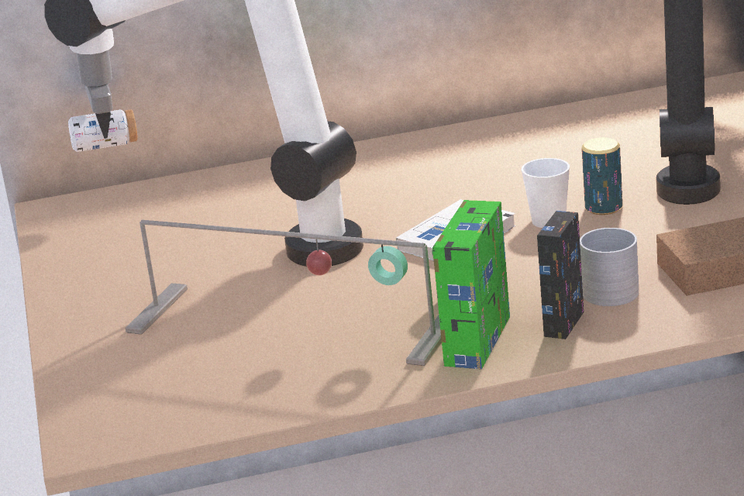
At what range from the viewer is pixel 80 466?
251.1 cm

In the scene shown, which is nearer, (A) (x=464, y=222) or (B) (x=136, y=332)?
(A) (x=464, y=222)

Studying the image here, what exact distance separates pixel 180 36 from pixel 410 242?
2.881ft

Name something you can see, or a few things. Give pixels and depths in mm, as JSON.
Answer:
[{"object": "mug", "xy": [609, 266], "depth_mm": 2750}, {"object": "jar", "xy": [93, 135], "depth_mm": 3193}]

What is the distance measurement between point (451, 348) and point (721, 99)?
1.130 metres

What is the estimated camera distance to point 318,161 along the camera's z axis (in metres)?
2.925

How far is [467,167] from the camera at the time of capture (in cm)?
333.5

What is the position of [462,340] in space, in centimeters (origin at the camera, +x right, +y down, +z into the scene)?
(13.4, 13.8, 263.1)

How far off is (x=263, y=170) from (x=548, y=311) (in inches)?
35.72

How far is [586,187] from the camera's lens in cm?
307.8

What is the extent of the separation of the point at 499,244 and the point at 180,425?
1.821ft

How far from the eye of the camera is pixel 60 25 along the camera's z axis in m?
3.079

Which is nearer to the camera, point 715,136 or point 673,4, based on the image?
point 673,4

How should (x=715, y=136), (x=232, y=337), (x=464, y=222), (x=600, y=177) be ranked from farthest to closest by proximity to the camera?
(x=715, y=136), (x=600, y=177), (x=232, y=337), (x=464, y=222)

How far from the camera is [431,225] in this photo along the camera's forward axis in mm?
3057

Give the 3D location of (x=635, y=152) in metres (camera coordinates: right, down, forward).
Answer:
(0.494, -0.180, 3.317)

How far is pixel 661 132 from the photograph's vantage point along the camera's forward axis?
3.048 meters

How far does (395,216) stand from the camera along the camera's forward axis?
3.167 meters
